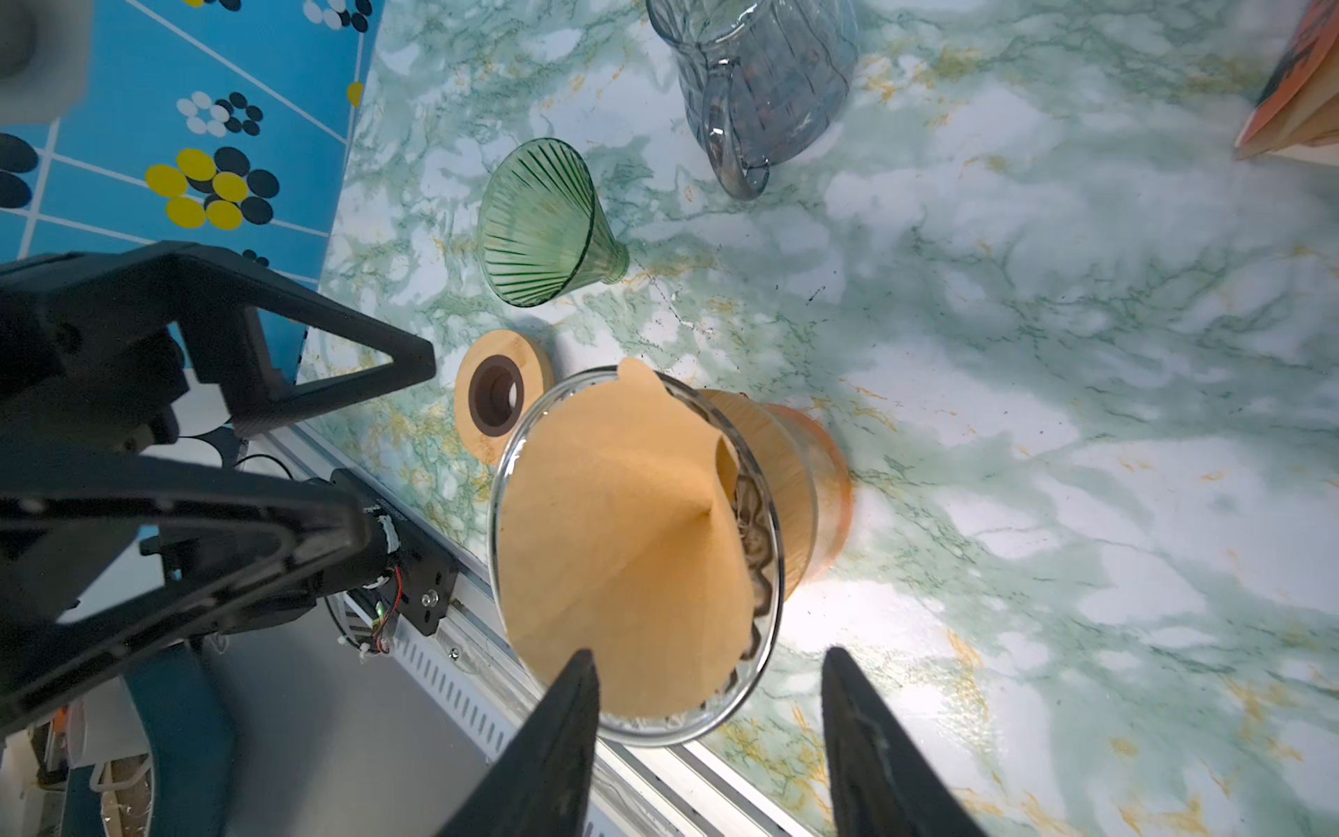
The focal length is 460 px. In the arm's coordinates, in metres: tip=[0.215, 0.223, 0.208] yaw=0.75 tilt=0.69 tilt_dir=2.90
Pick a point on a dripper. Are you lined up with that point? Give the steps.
Dripper: at (761, 601)
Going straight down, the gripper lands at: (765, 609)
Error right in the picture ~ -0.001 m
Error up in the picture ~ 0.002 m
Picture right, in the arm's axes = (cos(yaw), sin(yaw)) = (cos(0.75), sin(0.75)) = (0.732, 0.682)
Picture up, in the arm's axes = (-sin(yaw), cos(yaw)) = (-0.682, 0.732)
Move = error right * picture right + error up * picture up = -0.001 * (0.732, 0.682) + 0.002 * (-0.682, 0.732) = (-0.002, 0.001) m
Goal = tip + move = (0.215, 0.223) + (-0.002, 0.001) = (0.213, 0.224) m
Length of the move = sqrt((-0.002)**2 + 0.001**2) = 0.002 m
Lined up (within 0.02 m)? 0.002 < 0.02, so yes
